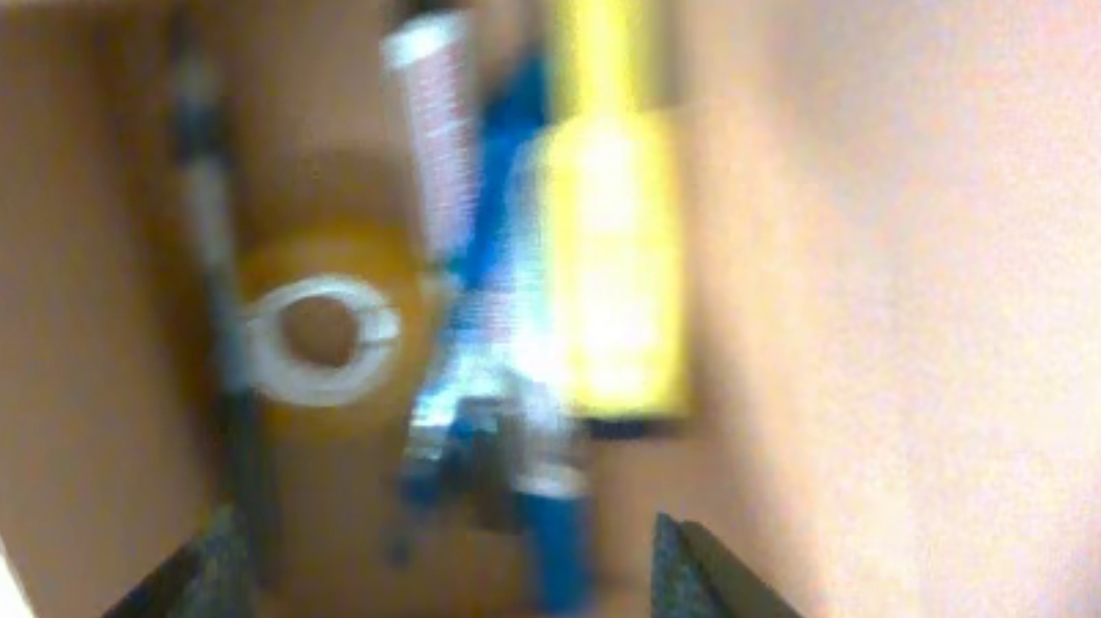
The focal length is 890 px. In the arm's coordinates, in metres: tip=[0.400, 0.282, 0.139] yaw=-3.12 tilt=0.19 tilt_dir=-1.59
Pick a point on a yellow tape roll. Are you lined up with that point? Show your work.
Yellow tape roll: at (347, 265)
Spot straight below the gripper: (457, 251)
Gap right in the image ≈ -0.028 m
Gap up in the image ≈ -0.004 m
Image right, in the arm's axes = (cos(yaw), sin(yaw)) = (cos(-3.12), sin(-3.12)) = (-1.000, -0.022)
Image up, in the arm's axes = (-sin(yaw), cos(yaw)) = (0.022, -1.000)
Move = gap right * image right + gap up * image up = -0.028 * (-1.000, -0.022) + (-0.004) * (0.022, -1.000) = (0.028, 0.005) m
Target = tip + move = (0.400, 0.282) + (0.028, 0.005) = (0.428, 0.287) m
Length of the move = sqrt(0.028^2 + 0.005^2) = 0.028 m
Lined up (within 0.02 m)? 0.028 >= 0.02, so no
